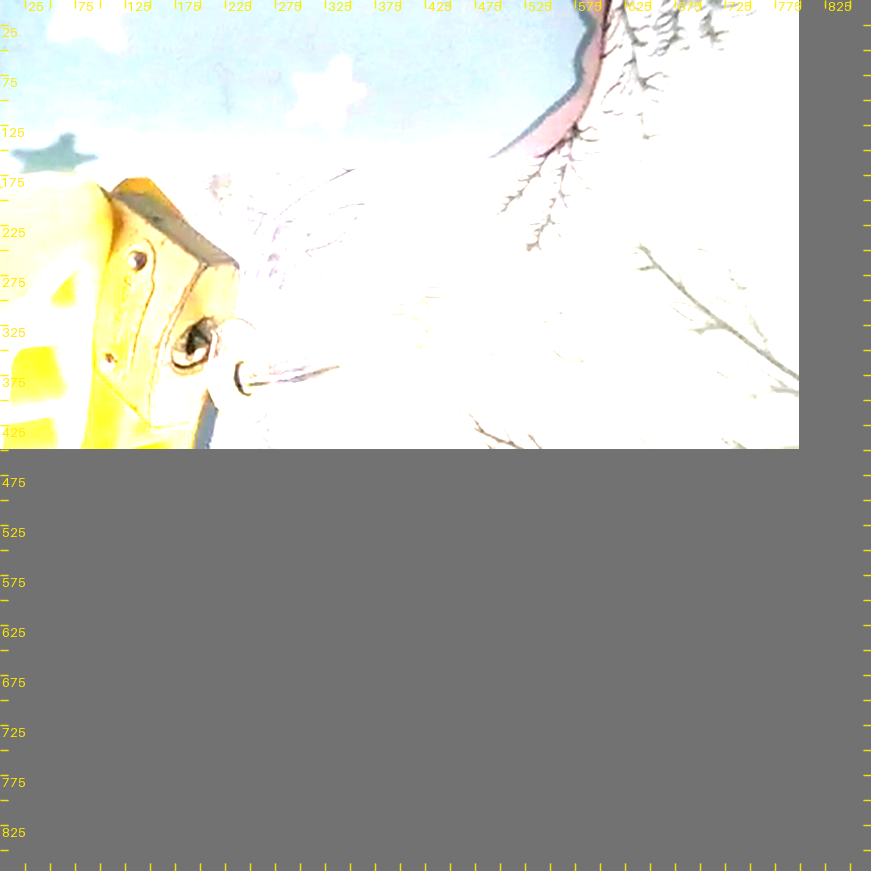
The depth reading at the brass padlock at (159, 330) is 11 centimetres.
